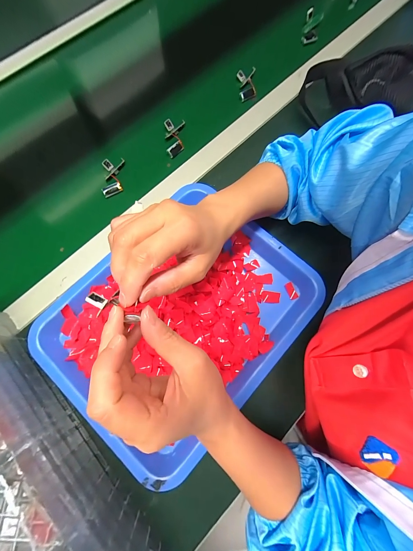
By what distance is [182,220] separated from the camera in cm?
16.9

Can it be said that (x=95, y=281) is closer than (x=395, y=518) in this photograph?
No

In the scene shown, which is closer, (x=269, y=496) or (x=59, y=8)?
(x=269, y=496)

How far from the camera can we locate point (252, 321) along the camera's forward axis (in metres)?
0.329

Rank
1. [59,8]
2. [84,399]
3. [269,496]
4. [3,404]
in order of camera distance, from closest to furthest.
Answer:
[269,496] → [3,404] → [84,399] → [59,8]

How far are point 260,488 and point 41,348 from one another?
0.939 feet

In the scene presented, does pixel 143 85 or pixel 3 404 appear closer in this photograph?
pixel 3 404

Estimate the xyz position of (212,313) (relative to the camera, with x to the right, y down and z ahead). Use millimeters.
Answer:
(8, 51, 319)

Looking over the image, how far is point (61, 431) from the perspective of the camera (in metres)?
0.265

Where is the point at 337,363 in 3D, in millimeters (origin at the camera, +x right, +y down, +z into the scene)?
(128, 86, 231)

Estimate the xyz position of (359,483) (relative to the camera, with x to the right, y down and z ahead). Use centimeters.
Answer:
(10.9, 14.9, 16.8)

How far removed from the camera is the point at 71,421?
288 mm

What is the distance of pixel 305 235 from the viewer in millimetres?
358

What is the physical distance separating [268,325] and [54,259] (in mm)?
1555

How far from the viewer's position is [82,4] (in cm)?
89.3

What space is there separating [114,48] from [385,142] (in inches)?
37.23

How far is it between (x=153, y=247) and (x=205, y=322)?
0.184m

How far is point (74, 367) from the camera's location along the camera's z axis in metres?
0.304

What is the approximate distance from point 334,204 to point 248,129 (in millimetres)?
256

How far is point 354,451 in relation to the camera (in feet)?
0.643

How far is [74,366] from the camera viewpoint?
0.304 meters

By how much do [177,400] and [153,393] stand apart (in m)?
0.035

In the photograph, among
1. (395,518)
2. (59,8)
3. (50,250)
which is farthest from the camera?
(50,250)
